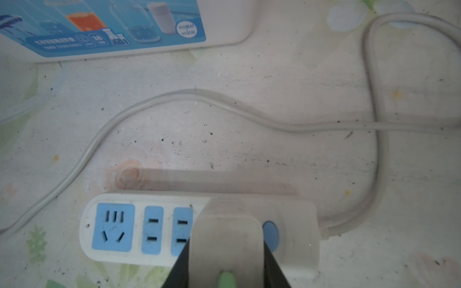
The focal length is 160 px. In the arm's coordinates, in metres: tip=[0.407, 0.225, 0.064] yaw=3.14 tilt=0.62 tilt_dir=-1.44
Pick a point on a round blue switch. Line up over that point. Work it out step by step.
Round blue switch: pixel (269, 229)
Spot straight below the gripper: (227, 242)
Offset right in the image ~ 0.029 m
Offset up in the image ~ -0.001 m
Image right, in the arm's axes = (cos(yaw), sin(yaw)) = (cos(3.14), sin(3.14)) = (-1.000, 0.002)
Image up, in the arm's axes = (-sin(yaw), cos(yaw)) = (-0.002, -1.000)
Move = offset right * image right + offset up * image up = 0.029 * (-1.000, 0.002) + (-0.001) * (-0.002, -1.000) = (-0.029, 0.001) m
Target = tip + move = (0.407, 0.225) + (-0.029, 0.001) = (0.378, 0.226) m
Length of the move = sqrt((-0.029)**2 + 0.001**2) = 0.029 m
Lined up to begin with (within 0.02 m)? 0.029 >= 0.02, so no
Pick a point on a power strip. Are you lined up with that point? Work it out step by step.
Power strip: pixel (136, 225)
Spot straight below the gripper: (227, 242)
Offset right in the image ~ -0.077 m
Offset up in the image ~ -0.001 m
Image right, in the arm's axes = (cos(yaw), sin(yaw)) = (cos(3.14), sin(3.14)) = (-1.000, 0.002)
Image up, in the arm's axes = (-sin(yaw), cos(yaw)) = (-0.002, -1.000)
Move = offset right * image right + offset up * image up = -0.077 * (-1.000, 0.002) + (-0.001) * (-0.002, -1.000) = (0.077, 0.001) m
Target = tip + move = (0.407, 0.225) + (0.077, 0.001) = (0.484, 0.226) m
Length of the move = sqrt(0.077**2 + 0.001**2) = 0.077 m
Lined up (within 0.02 m)? 0.077 >= 0.02, so no
